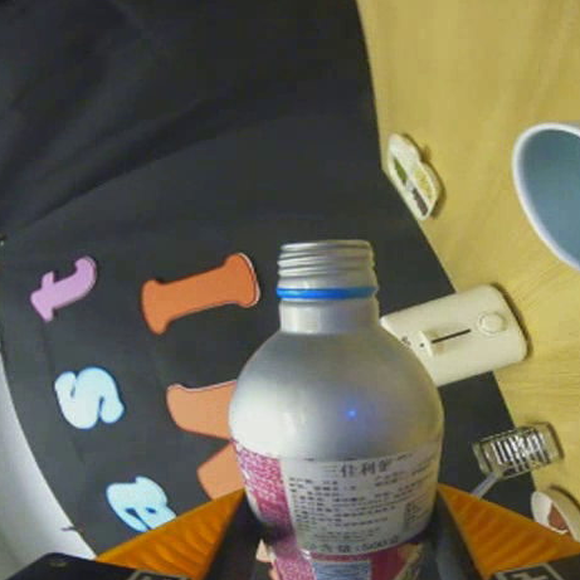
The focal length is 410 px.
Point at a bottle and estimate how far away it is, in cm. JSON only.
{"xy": [336, 414], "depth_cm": 9.4}
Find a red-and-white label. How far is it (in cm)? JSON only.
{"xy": [342, 508], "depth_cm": 9.9}
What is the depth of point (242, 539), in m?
0.114
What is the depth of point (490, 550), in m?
0.090
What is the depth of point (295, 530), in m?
0.106
